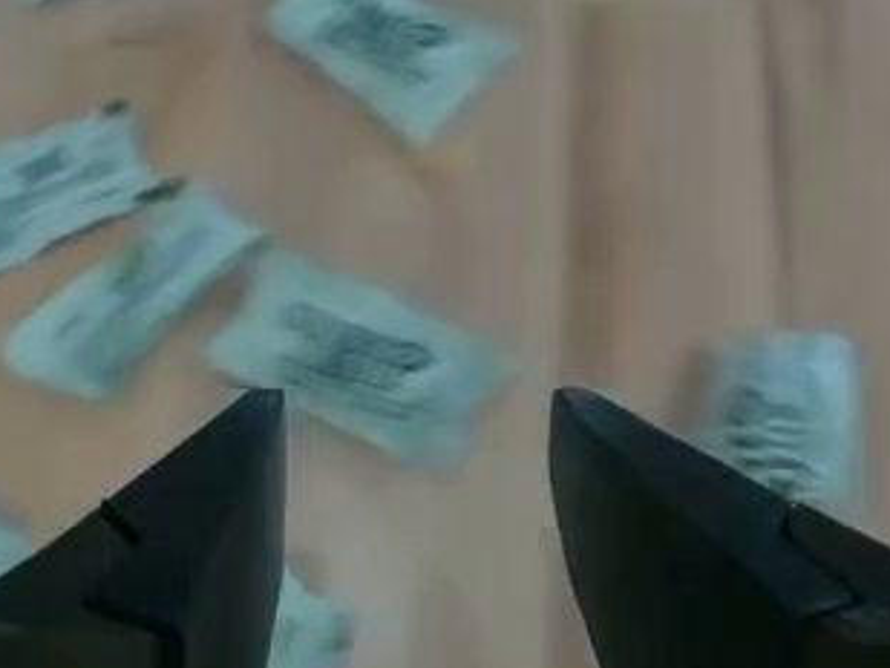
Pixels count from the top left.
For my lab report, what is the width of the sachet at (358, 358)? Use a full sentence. The breadth of the sachet at (358, 358) is about 1in.
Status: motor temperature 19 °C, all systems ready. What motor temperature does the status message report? The status message reports a motor temperature of 19 °C.
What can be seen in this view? Several pale blue-green packets with dark print lie on a wooden-looking surface, with two dark gripper fingers in front.
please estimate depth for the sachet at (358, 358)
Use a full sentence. The sachet at (358, 358) has a depth from the camera of 8in.
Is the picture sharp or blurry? Blurry and low in detail.
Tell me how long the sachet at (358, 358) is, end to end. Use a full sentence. The longest visible dimension of the sachet at (358, 358) is 2in.
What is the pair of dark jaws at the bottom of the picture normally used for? They are used to grip and pick things up.
